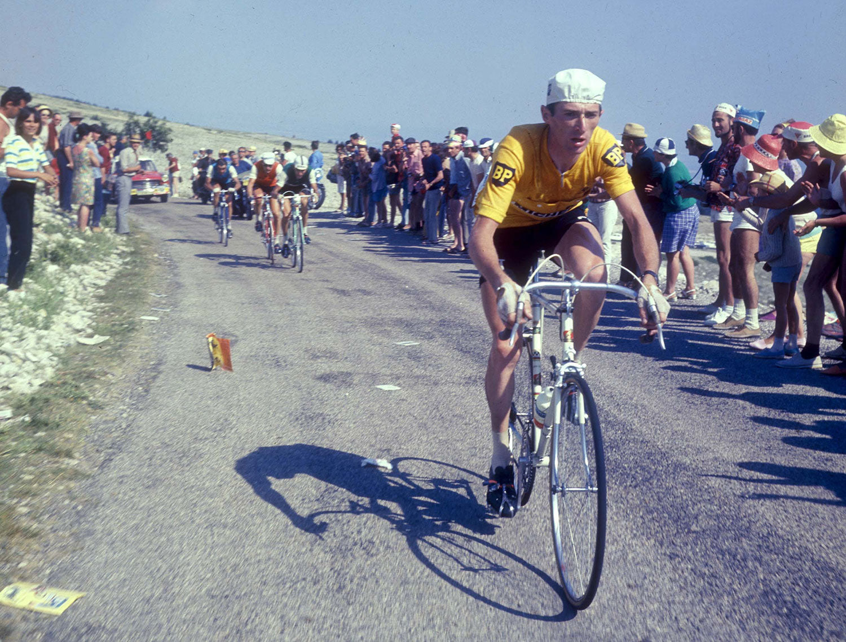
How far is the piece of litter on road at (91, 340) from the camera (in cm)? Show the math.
Opposite edges: (77, 341), (109, 337)
Real size ≈ 31.3 cm
Size in the image = √((109 − 77)² + (341 − 337)²) = 32 px
Focal length ≈ 820 px
Depth = focal length × real size ÷ size in the image = 820 × 31.3 ÷ 32 = 802.1 cm
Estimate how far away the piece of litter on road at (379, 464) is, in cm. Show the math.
Opposite edges: (361, 462), (392, 467)
Real size ≈ 19.2 cm
Size in the image = √((392 − 361)² + (467 − 462)²) = 31 px
Depth = focal length × real size ÷ size in the image = 820 × 19.2 ÷ 31 = 507.9 cm
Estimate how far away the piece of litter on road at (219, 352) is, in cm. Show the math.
Opposite edges: (213, 332), (217, 368)
Real size ≈ 31.0 cm
Size in the image = √((217 − 213)² + (368 − 332)²) = 36 px
Depth = focal length × real size ÷ size in the image = 820 × 31.0 ÷ 36 = 706.1 cm
